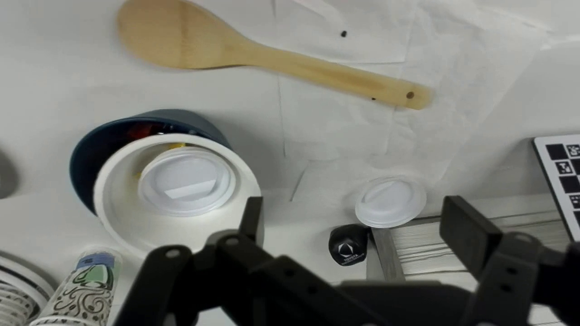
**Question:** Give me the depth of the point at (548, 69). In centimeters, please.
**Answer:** Around 33.5 centimeters

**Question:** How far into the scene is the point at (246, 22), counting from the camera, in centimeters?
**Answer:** Around 29.6 centimeters

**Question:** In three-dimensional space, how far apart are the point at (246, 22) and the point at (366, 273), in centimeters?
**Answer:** Around 41.5 centimeters

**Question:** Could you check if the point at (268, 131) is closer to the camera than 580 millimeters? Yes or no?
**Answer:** Yes

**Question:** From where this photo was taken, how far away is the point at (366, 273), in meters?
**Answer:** Around 0.534 meters

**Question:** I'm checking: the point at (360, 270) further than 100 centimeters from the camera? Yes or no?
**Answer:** No

